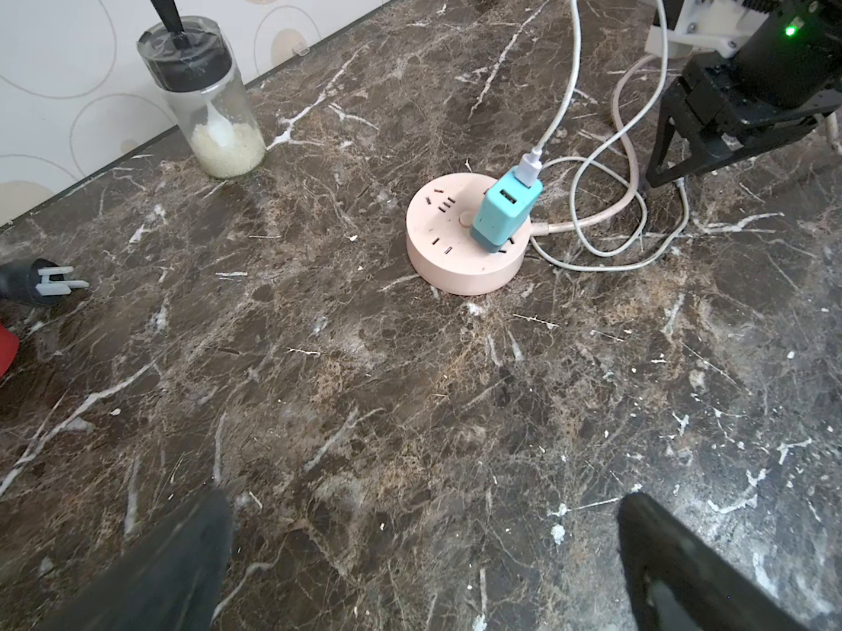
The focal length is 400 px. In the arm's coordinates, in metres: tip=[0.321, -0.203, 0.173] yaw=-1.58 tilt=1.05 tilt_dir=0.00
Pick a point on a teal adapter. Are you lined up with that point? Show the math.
Teal adapter: at (510, 199)
Going straight down, the gripper lands at: (426, 543)
Gap right in the picture ~ 0.057 m
Gap up in the picture ~ 0.182 m
Picture right, in the arm's axes = (cos(yaw), sin(yaw)) = (cos(-1.58), sin(-1.58)) = (-0.009, -1.000)
Picture up, in the arm's axes = (-sin(yaw), cos(yaw)) = (1.000, -0.009)
Move = gap right * picture right + gap up * picture up = 0.057 * (-0.009, -1.000) + 0.182 * (1.000, -0.009) = (0.181, -0.059) m
New position = tip + move = (0.321, -0.203) + (0.181, -0.059) = (0.502, -0.262) m
Distance to move = sqrt(0.181**2 + (-0.059)**2) = 0.190 m
Lined up (within 0.02 m)? 0.190 >= 0.02, so no
